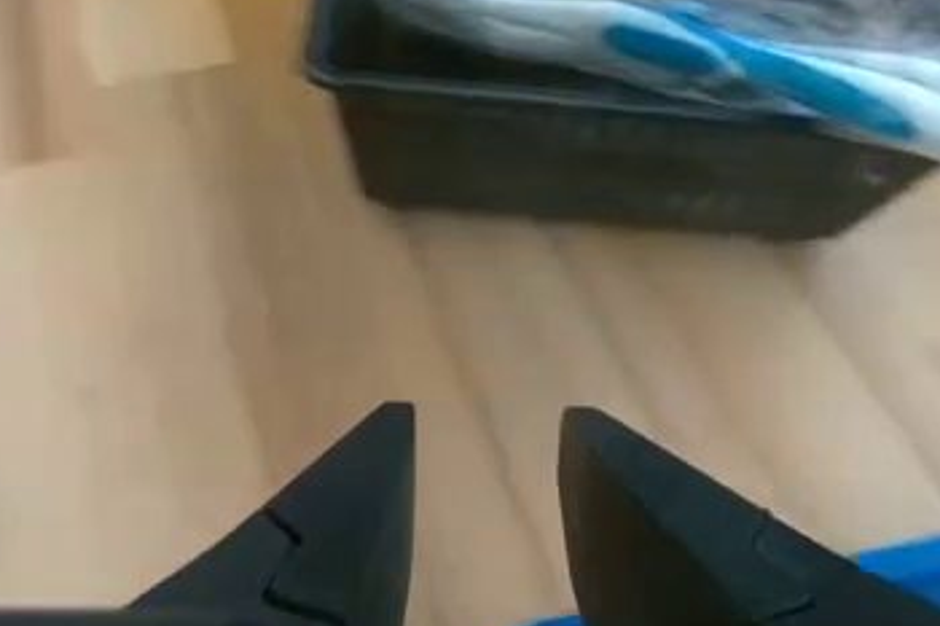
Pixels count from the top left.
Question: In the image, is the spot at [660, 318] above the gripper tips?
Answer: yes

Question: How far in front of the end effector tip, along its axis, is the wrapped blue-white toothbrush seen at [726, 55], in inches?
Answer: roughly 3.9 in

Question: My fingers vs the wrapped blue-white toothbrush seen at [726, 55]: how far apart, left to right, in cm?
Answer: 5.6 cm to the right

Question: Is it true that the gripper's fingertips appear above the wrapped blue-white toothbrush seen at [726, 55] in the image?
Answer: no

